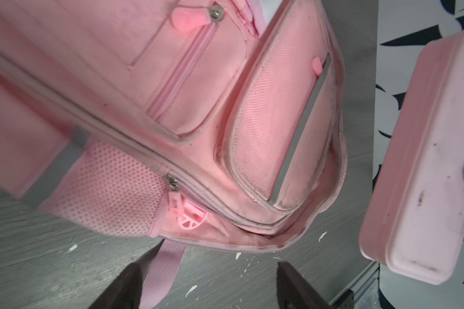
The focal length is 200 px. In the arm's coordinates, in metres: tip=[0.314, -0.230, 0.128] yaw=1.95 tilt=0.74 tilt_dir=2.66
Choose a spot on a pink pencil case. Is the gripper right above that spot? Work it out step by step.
Pink pencil case: pixel (416, 219)
Where the gripper would land: (148, 231)
Gap right in the image ≈ 0.202 m
Gap up in the image ≈ 0.002 m
Image right, in the arm's axes = (cos(yaw), sin(yaw)) = (cos(1.95), sin(1.95)) = (-0.370, 0.929)
Image up, in the arm's axes = (-sin(yaw), cos(yaw)) = (-0.929, -0.370)
Move = gap right · image right + gap up · image up = 0.202 · (-0.370, 0.929) + 0.002 · (-0.929, -0.370) = (-0.077, 0.187) m
New position = tip + move = (0.314, -0.230) + (-0.077, 0.187) = (0.237, -0.043) m
Length of the move = √((-0.077)² + 0.187²) = 0.202 m
Lined up (within 0.02 m)? 0.202 ≥ 0.02, so no
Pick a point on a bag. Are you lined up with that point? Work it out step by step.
Bag: pixel (152, 117)
Where the gripper would land: (148, 231)
Gap right in the image ≈ -0.007 m, ignoring height (the point only appears right of the landing spot because of the viewpoint)
Gap up in the image ≈ 0.079 m
Image right, in the arm's axes = (cos(yaw), sin(yaw)) = (cos(1.95), sin(1.95)) = (-0.370, 0.929)
Image up, in the arm's axes = (-sin(yaw), cos(yaw)) = (-0.929, -0.370)
Move = gap right · image right + gap up · image up = -0.007 · (-0.370, 0.929) + 0.079 · (-0.929, -0.370) = (-0.071, -0.036) m
New position = tip + move = (0.314, -0.230) + (-0.071, -0.036) = (0.243, -0.266) m
Length of the move = √((-0.071)² + (-0.036)²) = 0.080 m
Lined up (within 0.02 m)? 0.080 ≥ 0.02, so no
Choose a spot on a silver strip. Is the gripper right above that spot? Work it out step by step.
Silver strip: pixel (315, 92)
Where the gripper would land: (148, 231)
Gap right in the image ≈ 0.195 m
Gap up in the image ≈ 0.131 m
Image right, in the arm's axes = (cos(yaw), sin(yaw)) = (cos(1.95), sin(1.95)) = (-0.370, 0.929)
Image up, in the arm's axes = (-sin(yaw), cos(yaw)) = (-0.929, -0.370)
Move = gap right · image right + gap up · image up = 0.195 · (-0.370, 0.929) + 0.131 · (-0.929, -0.370) = (-0.194, 0.133) m
New position = tip + move = (0.314, -0.230) + (-0.194, 0.133) = (0.120, -0.097) m
Length of the move = √((-0.194)² + 0.133²) = 0.235 m
Lined up (within 0.02 m)? 0.235 ≥ 0.02, so no
